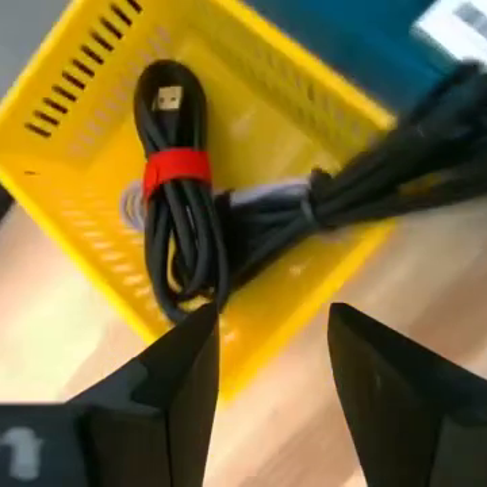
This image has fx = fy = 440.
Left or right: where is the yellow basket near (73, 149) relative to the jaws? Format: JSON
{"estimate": "left"}
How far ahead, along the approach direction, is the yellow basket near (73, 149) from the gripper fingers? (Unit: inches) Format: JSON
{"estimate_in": 4.5}
